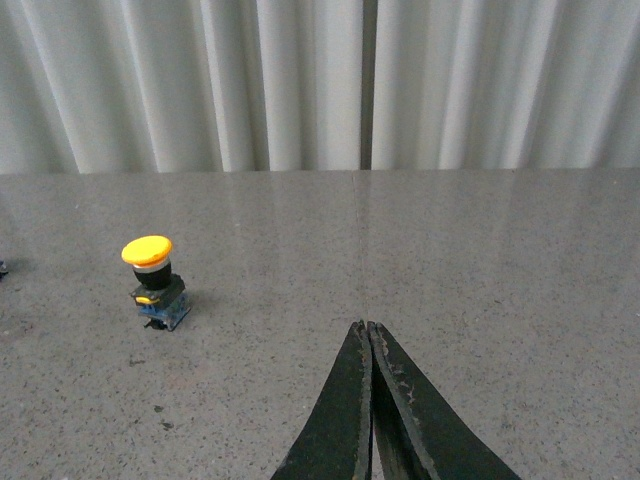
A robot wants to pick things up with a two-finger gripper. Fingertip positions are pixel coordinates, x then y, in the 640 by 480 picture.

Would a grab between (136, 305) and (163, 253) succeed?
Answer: Yes

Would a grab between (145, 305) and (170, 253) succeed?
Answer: Yes

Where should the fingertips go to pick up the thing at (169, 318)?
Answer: [[116, 287], [190, 268]]

